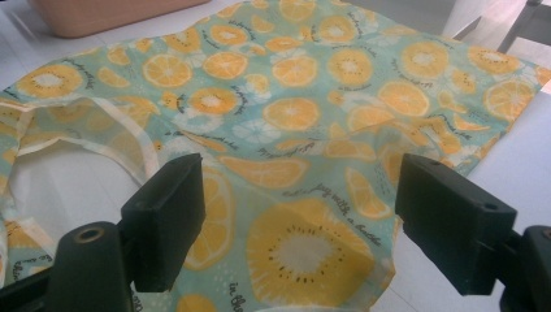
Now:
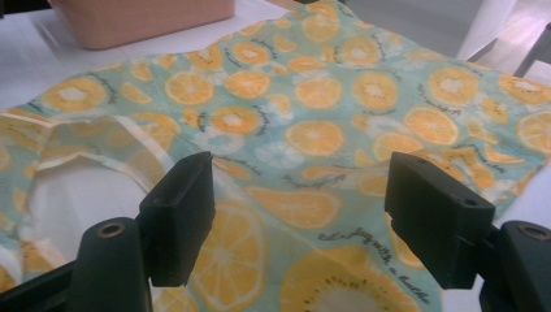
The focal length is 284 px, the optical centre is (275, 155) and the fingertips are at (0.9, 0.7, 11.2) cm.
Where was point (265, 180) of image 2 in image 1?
[241, 153]
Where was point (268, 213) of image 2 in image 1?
[236, 177]
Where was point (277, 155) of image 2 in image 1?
[254, 131]
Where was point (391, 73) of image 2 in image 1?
[366, 49]
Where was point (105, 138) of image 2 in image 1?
[85, 123]
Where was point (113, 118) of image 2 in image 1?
[91, 101]
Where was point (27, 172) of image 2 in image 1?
[8, 157]
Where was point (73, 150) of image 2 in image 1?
[53, 135]
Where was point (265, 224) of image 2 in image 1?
[233, 185]
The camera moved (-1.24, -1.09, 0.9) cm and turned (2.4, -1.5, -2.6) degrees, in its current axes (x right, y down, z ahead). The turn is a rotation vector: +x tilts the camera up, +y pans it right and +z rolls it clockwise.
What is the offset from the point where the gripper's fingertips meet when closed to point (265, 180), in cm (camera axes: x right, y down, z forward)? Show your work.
Same point in image 1: (241, 153)
Lens distortion: small
With the camera's turn undone = (241, 153) rotated by (-2.4, 1.5, 2.6) degrees = (248, 164)
Disparity in x = 248 - 265 = -17 px
Pixels from centre = 248 - 275 = -27 px
Depth = (focal length * move right - pixels from centre * move ahead) / disparity = (284 * (-1.24) - (-27) * 0.9) / (-17) = (-352.16 - (-24.3)) / (-17) = -327.86 / (-17) = 19.3 cm
Right of the camera = (x - centre x) * depth / focal length = (265 - 275) * 19.3 / 284 = -0.7 cm
Down from the camera = (y - centre y) * depth / focal length = (180 - 155) * 19.3 / 284 = 1.7 cm
Offset = (right, down, depth) - fingertips = (-0.7, 1.7, 19.3) - (0.9, 0.7, 11.2) = (-1.6, 1.0, 8.1) cm
Between the fingers? no
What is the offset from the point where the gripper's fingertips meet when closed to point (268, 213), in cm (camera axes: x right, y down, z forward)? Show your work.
Same point in image 1: (236, 177)
Lens distortion: small
With the camera's turn undone = (236, 177) rotated by (-2.4, 1.5, 2.6) degrees = (242, 187)
Disparity in x = 242 - 268 = -26 px
Pixels from centre = 242 - 275 = -33 px
Depth = (focal length * move right - pixels from centre * move ahead) / disparity = (284 * (-1.24) - (-33) * 0.9) / (-26) = (-352.16 - (-29.7)) / (-26) = -322.46 / (-26) = 12.4 cm
Right of the camera = (x - centre x) * depth / focal length = (268 - 275) * 12.4 / 284 = -0.3 cm
Down from the camera = (y - centre y) * depth / focal length = (213 - 155) * 12.4 / 284 = 2.5 cm
Offset = (right, down, depth) - fingertips = (-0.3, 2.5, 12.4) - (0.9, 0.7, 11.2) = (-1.2, 1.8, 1.2) cm
Between the fingers? no
